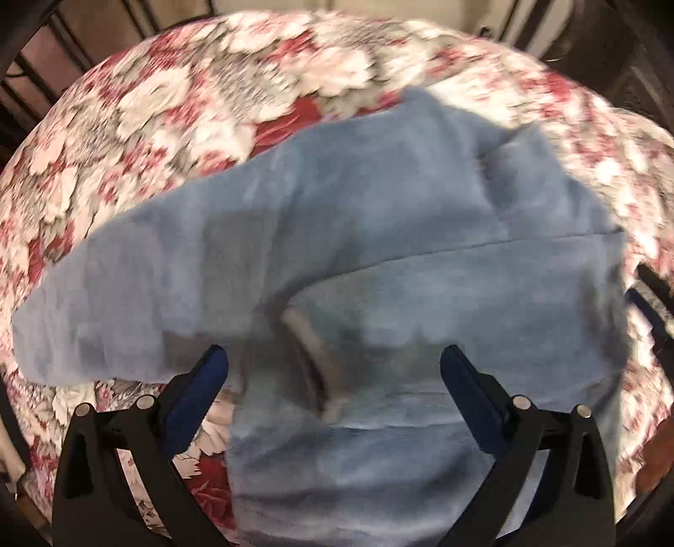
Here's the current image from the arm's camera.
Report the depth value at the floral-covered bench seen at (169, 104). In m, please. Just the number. 0.18
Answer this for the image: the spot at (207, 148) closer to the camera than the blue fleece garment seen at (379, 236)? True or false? false
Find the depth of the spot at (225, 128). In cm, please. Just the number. 17
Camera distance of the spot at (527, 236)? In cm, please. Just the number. 15
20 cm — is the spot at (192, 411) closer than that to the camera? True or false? true
